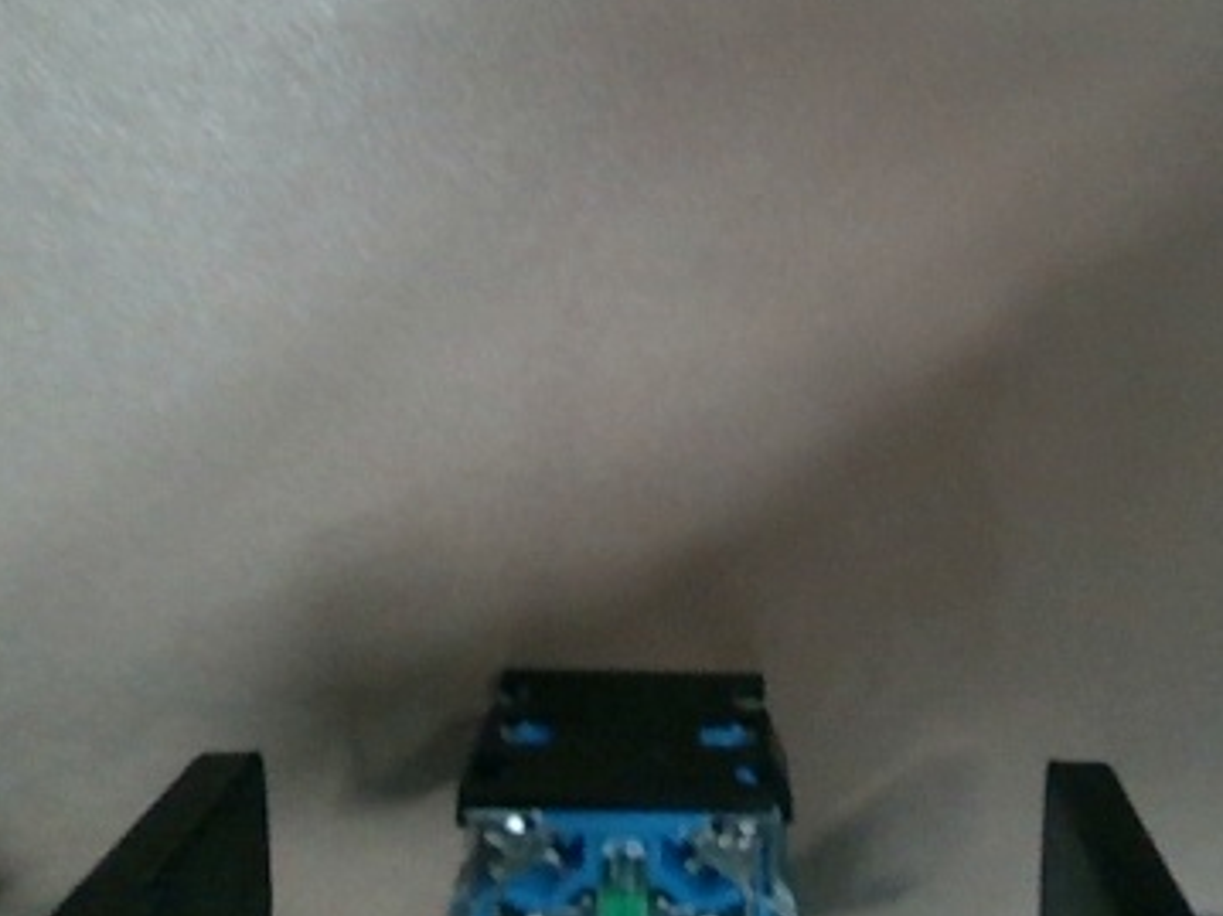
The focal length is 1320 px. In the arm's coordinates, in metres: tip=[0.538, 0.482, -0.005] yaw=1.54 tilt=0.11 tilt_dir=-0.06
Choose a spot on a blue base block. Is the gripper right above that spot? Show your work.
Blue base block: at (628, 897)
Going straight down, the gripper lands at: (668, 788)
Offset right in the image ≈ -0.002 m
Offset up in the image ≈ 0.004 m
Image right, in the arm's axes = (cos(yaw), sin(yaw)) = (cos(1.54), sin(1.54)) = (0.031, 1.000)
Image up, in the arm's axes = (-sin(yaw), cos(yaw)) = (-1.000, 0.031)
Move = offset right × image right + offset up × image up = -0.002 × (0.031, 1.000) + 0.004 × (-1.000, 0.031) = (-0.004, -0.002) m
Target = tip + move = (0.538, 0.482) + (-0.004, -0.002) = (0.534, 0.480) m
Length of the move = √((-0.004)² + (-0.002)²) = 0.004 m
Lined up (within 0.02 m)? 0.004 < 0.02, so yes
